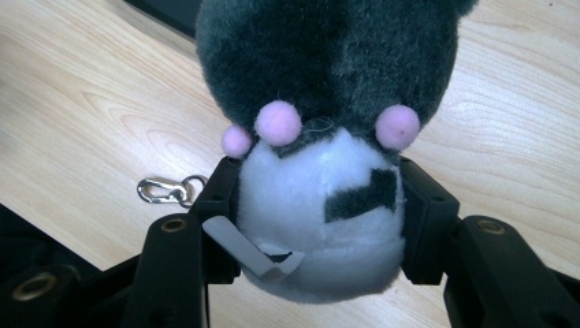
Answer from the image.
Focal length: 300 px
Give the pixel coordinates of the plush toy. (322, 137)
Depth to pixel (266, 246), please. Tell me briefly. Maybe 7.7 centimetres.
